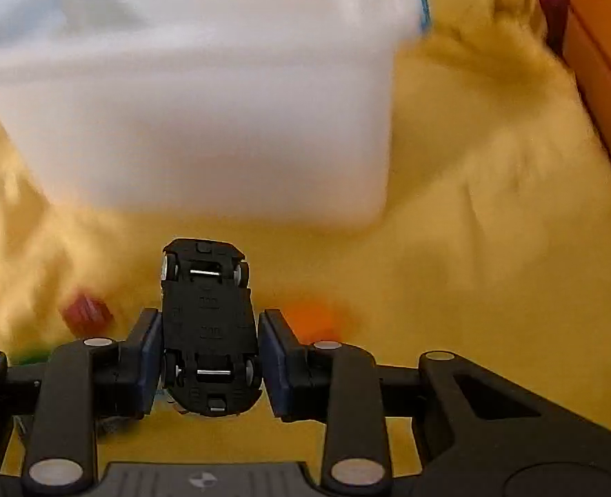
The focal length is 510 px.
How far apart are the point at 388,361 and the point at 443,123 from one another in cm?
19.3

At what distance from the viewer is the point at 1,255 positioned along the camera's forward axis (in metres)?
0.30

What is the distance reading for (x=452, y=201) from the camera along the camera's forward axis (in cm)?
31.3

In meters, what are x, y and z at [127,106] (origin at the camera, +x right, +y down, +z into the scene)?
(-0.094, -0.075, 0.253)

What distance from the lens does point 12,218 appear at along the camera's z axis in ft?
1.07

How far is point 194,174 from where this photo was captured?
0.29 metres

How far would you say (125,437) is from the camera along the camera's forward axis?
232 mm

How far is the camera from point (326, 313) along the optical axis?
26.9 centimetres

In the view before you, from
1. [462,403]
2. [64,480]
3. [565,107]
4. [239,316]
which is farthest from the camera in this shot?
[565,107]

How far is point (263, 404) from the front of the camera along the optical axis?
24.1 cm

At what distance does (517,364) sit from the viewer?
0.24 m

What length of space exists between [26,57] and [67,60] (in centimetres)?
2.6

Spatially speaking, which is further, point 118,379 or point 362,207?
point 362,207

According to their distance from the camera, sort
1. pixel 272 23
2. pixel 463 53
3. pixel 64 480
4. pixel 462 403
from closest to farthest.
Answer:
pixel 64 480 < pixel 462 403 < pixel 272 23 < pixel 463 53

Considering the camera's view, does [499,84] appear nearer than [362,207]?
No

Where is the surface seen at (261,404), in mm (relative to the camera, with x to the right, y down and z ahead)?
(-20, 76, 241)

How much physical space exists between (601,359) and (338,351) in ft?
0.66

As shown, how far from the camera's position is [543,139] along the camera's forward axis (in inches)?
13.38

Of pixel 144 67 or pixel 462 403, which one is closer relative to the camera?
pixel 462 403

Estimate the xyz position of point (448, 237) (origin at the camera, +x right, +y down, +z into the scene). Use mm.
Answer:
(85, -5, 296)

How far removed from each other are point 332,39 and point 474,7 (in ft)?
0.74

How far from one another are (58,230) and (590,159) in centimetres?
37.7

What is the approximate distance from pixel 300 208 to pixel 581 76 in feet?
0.98
